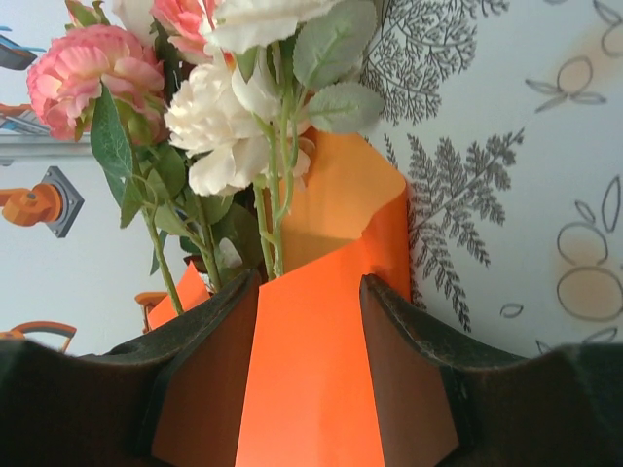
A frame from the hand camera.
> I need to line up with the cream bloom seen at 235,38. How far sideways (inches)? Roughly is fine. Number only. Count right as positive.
-1
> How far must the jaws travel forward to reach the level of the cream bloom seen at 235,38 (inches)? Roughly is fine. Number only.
2
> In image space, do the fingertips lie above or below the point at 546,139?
below
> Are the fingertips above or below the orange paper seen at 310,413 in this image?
above
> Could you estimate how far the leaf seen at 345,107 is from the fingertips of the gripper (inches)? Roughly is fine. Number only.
3
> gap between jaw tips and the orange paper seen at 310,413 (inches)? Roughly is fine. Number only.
3
